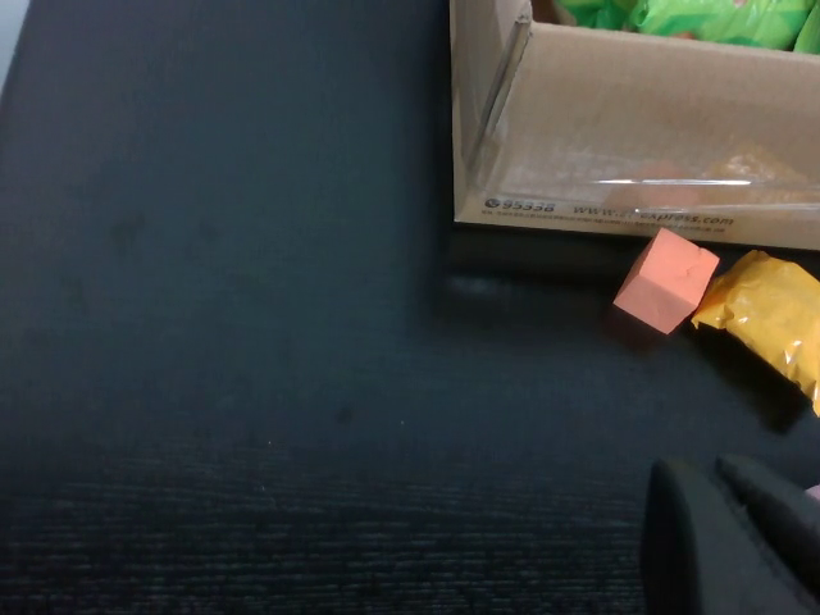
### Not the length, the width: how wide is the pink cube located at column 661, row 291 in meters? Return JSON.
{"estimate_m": 0.04}

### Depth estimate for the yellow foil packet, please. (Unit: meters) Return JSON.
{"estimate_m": 0.44}

